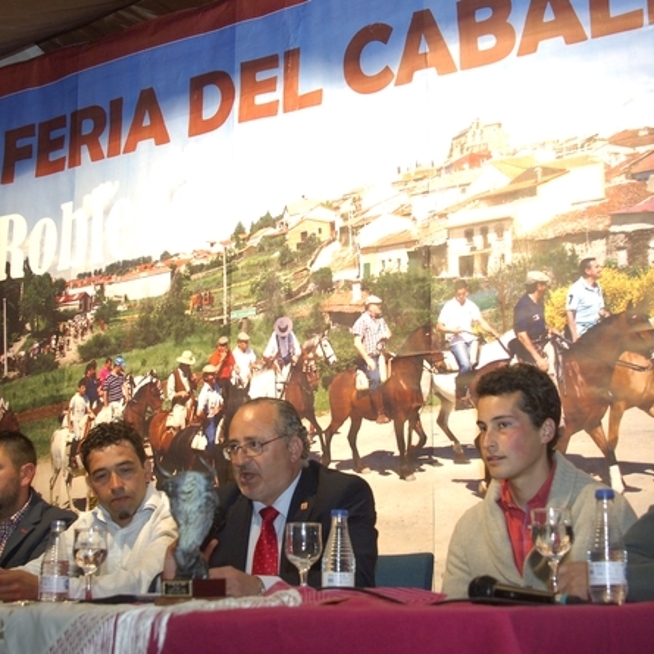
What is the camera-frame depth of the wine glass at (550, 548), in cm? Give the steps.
Edge pixels: (549, 507), (556, 592)
True size parallel to the image plane ~ 15.0 cm
Apparent size = sqrt((556 - 549)**2 + (592 - 507)**2) = 85 px
Focal length ~ 1150 px
Distance from the camera = focal length * true size / apparent size = 1150 * 15.0 / 85 = 202.9 cm
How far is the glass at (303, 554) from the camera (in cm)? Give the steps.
Edge pixels: (303, 522), (303, 586)
True size parallel to the image plane ~ 12.9 cm
Apparent size = 586 - 522 = 64 px
Distance from the camera = focal length * true size / apparent size = 1150 * 12.9 / 64 = 231.8 cm
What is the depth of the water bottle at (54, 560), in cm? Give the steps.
Edge pixels: (59, 520), (52, 601)
True size parallel to the image plane ~ 19.3 cm
Apparent size = sqrt((59 - 52)**2 + (601 - 520)**2) = 81 px
Distance from the camera = focal length * true size / apparent size = 1150 * 19.3 / 81 = 274.0 cm
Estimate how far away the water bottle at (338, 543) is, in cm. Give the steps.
Edge pixels: (339, 509), (338, 587)
True size parallel to the image plane ~ 15.4 cm
Apparent size = sqrt((339 - 338)**2 + (587 - 509)**2) = 78 px
Distance from the camera = focal length * true size / apparent size = 1150 * 15.4 / 78 = 227.1 cm
